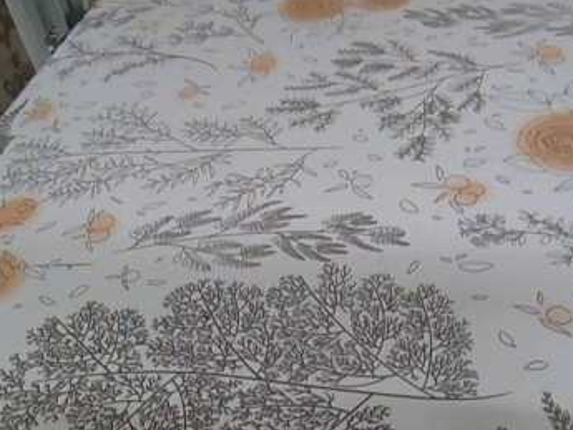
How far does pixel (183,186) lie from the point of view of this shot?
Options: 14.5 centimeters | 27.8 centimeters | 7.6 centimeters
27.8 centimeters
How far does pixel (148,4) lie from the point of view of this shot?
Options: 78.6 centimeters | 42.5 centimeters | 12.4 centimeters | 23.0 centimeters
42.5 centimeters
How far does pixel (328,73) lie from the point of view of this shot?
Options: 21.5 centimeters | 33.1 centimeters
33.1 centimeters
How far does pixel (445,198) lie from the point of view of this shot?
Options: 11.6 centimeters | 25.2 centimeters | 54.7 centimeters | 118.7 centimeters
25.2 centimeters
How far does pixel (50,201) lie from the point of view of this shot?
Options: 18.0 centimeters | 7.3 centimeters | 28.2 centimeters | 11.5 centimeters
28.2 centimeters
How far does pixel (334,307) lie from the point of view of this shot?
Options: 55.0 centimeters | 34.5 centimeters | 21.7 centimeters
21.7 centimeters
